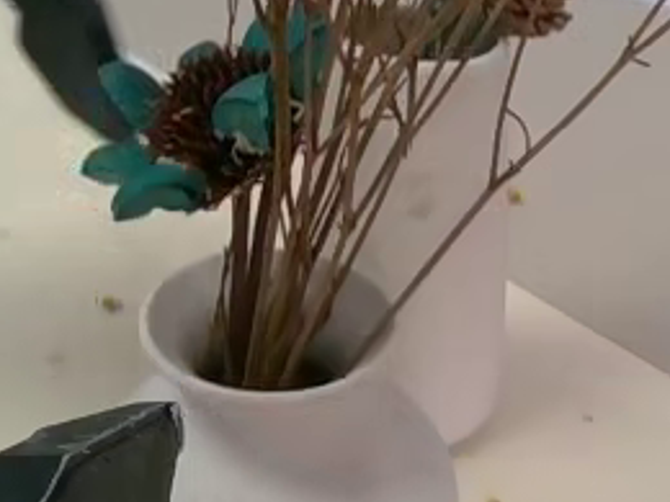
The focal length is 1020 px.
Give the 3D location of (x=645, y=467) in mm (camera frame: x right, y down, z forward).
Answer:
(116, 81, 369)

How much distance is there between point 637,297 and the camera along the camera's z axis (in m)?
0.465

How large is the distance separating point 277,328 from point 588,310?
279 mm

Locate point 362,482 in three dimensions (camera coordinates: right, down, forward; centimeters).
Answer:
(0.5, 4.4, 19.1)

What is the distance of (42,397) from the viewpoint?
0.384 metres

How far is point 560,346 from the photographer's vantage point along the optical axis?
430mm

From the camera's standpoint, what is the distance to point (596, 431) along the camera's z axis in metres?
0.385

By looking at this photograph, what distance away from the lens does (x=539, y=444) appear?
377 mm

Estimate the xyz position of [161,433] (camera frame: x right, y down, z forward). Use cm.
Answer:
(-1.7, 1.8, 10.0)

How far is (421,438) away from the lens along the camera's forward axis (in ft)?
0.677

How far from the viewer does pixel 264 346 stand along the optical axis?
20.5 cm

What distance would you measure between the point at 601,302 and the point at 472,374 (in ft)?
0.414

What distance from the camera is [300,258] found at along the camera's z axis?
206 millimetres

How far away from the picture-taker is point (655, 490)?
14.13 inches

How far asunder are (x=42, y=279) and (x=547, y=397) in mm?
222
